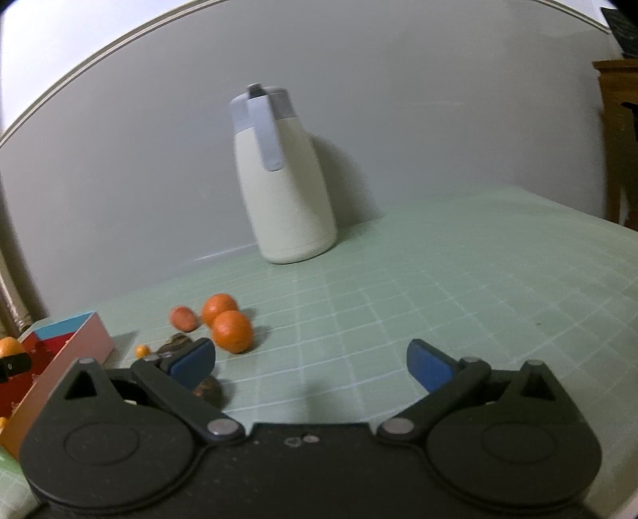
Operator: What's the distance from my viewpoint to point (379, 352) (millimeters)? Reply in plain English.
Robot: The range from the camera to point (379, 352) is 220 mm.
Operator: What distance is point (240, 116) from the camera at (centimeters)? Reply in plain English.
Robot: From the lens, point (240, 116) is about 37.7 cm away.
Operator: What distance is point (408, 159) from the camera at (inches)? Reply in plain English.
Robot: Along the camera's viewing axis, point (408, 159) is 20.3 in out.
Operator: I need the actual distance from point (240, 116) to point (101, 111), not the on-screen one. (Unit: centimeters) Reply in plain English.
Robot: From point (240, 116) to point (101, 111) it is 37.0 cm.
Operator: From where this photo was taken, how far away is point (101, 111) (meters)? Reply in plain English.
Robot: Along the camera's viewing axis, point (101, 111) is 0.445 m out.
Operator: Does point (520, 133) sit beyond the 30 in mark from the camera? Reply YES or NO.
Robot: NO.
